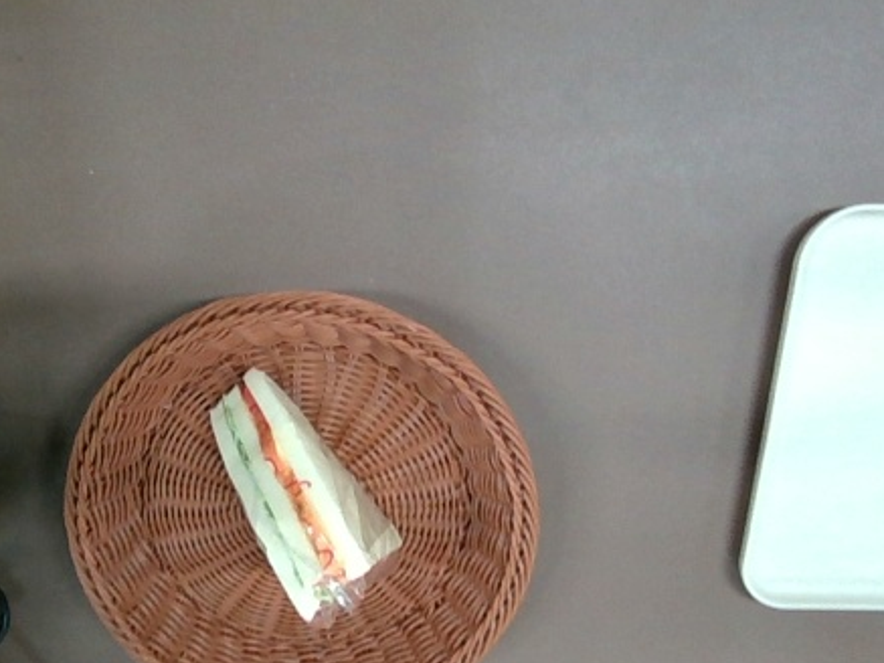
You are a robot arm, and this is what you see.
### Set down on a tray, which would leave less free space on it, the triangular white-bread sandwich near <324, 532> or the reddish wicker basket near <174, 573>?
the reddish wicker basket

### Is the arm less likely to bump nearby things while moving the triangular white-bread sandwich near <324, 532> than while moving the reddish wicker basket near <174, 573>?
yes

